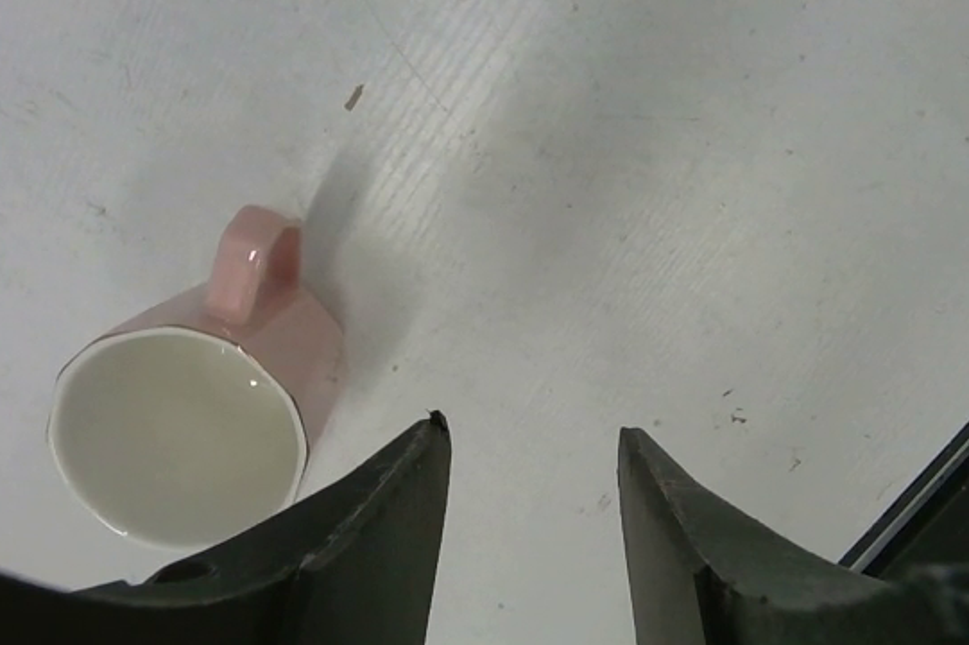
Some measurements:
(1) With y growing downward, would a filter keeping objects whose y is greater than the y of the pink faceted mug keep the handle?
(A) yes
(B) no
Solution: (B) no
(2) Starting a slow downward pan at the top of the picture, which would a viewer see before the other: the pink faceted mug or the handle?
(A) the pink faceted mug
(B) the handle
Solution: (B) the handle
